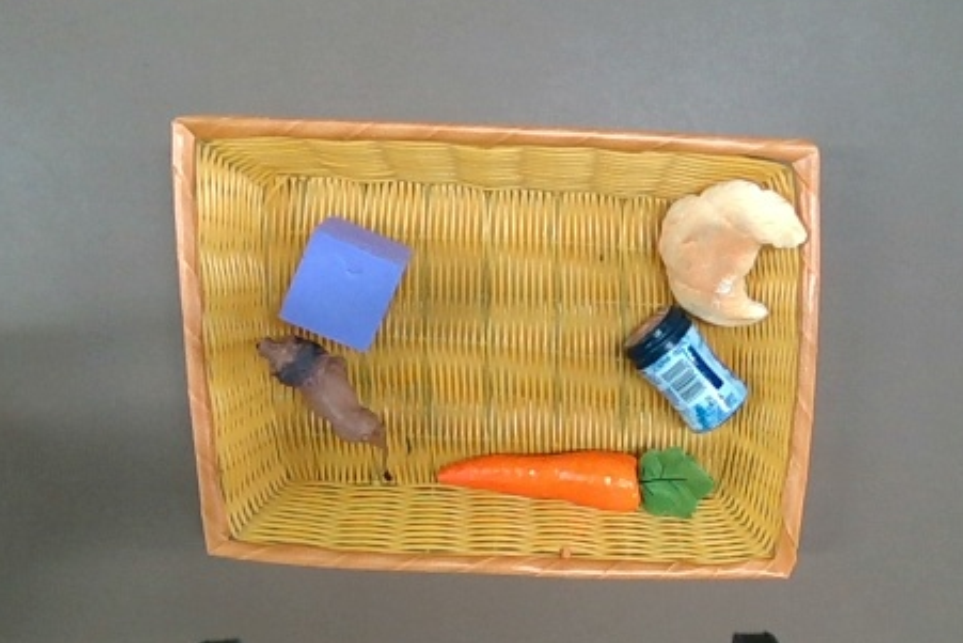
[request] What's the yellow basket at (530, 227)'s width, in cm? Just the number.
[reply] 39.3
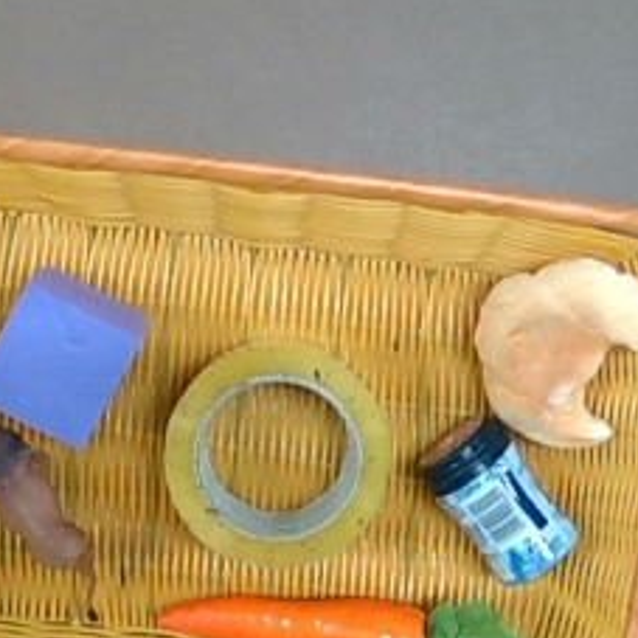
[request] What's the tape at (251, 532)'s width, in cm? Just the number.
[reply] 11.2
